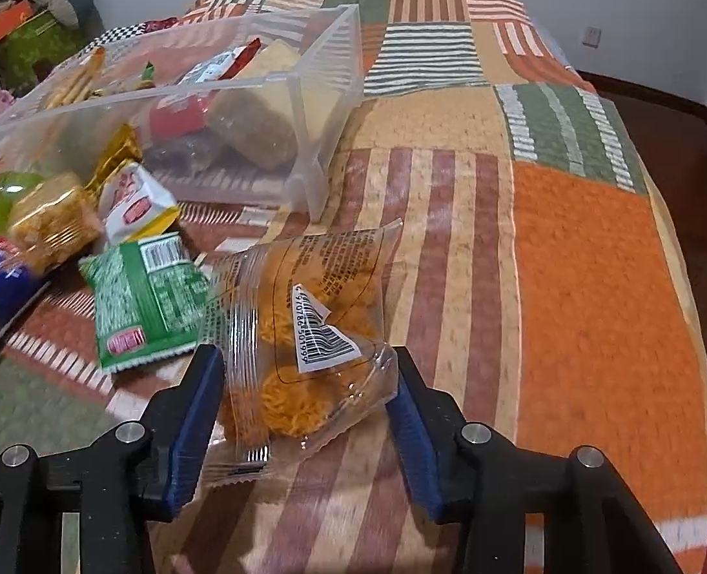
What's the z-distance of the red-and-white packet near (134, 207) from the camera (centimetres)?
Around 17.4 cm

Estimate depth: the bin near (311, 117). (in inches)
Around 6.6 in

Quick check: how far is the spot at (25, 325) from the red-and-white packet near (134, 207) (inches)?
Around 3.4 in

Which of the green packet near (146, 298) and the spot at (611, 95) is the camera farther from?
The spot at (611, 95)

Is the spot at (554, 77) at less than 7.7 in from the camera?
No

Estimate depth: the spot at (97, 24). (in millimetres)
Around 1238 mm

